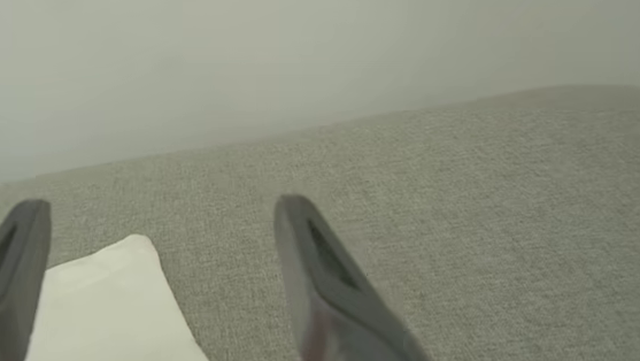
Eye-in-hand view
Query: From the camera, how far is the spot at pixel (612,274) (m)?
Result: 0.244
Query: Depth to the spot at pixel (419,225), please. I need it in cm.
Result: 26.8
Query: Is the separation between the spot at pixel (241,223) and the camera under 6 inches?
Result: No.
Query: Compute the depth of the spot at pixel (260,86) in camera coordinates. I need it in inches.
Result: 17.9
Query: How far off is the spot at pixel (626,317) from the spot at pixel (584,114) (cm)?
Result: 17.1
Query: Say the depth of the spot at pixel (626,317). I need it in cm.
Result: 22.6
